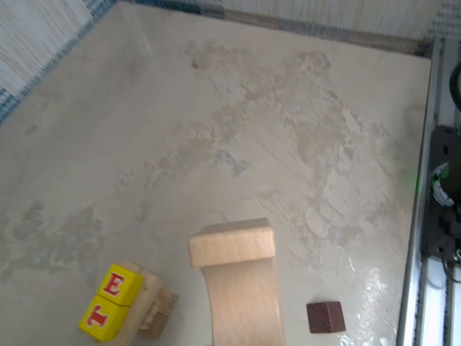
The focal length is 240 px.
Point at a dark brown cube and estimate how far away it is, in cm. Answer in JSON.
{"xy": [325, 318], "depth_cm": 26.2}
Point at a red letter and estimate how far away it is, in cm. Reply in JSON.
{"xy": [111, 288], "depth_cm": 23.0}
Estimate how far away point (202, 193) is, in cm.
35.3
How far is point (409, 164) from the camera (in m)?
0.348
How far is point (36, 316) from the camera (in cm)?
30.0
